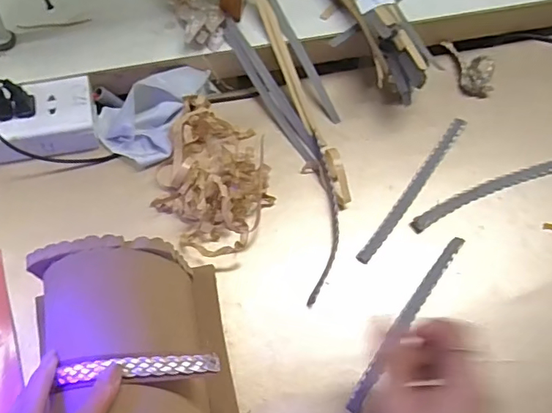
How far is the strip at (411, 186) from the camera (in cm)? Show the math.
Edges: (463, 119), (360, 262)
True size ~ 17.5 cm
Apparent size = sqrt((463 - 360)**2 + (262 - 119)**2) = 176 px
Focal length ~ 490 px
Depth = focal length * true size / apparent size = 490 * 17.5 / 176 = 48.7 cm
